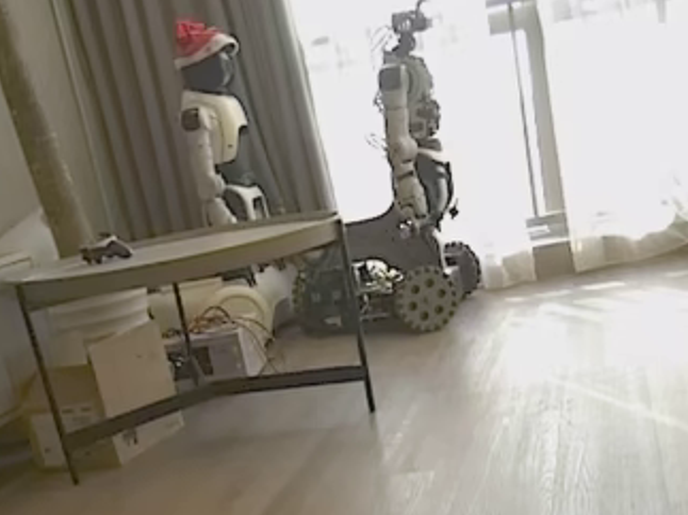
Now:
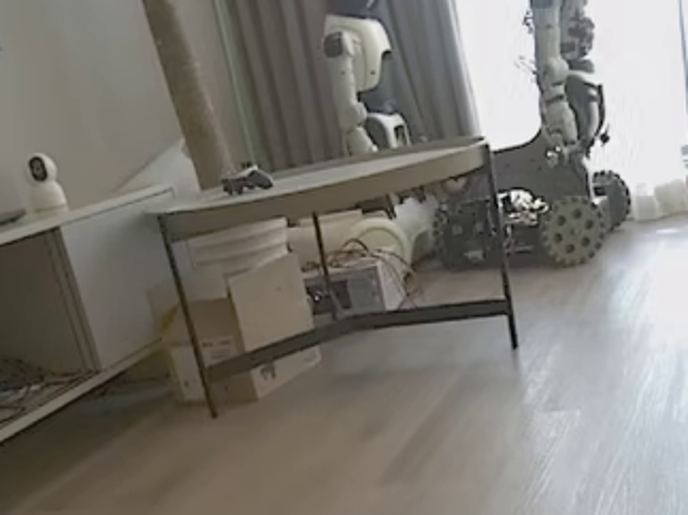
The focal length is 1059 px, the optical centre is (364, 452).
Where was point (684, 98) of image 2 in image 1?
[527, 176]
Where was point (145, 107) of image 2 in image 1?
[2, 178]
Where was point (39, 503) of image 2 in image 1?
out of view
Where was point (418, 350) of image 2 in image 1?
[278, 415]
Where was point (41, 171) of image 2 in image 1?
out of view
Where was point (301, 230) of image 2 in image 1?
[161, 297]
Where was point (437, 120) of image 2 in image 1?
[294, 193]
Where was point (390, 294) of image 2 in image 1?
[251, 360]
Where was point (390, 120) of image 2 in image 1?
[248, 192]
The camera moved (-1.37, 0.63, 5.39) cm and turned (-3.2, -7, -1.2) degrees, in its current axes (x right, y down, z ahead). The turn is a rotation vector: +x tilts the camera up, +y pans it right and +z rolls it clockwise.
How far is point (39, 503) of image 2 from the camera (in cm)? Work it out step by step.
Same point in image 1: out of view, so can't triangulate
Depth ≈ 207.7 cm
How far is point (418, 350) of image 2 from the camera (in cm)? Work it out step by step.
Same point in image 1: (278, 415)
Lens distortion: small
Without the rotation = (278, 415) rotated by (3.2, 7, 1.2) degrees = (409, 355)
Disparity in x = 409 − 418 = -9 px, too small to triangulate
Depth ≈ 256.6 cm
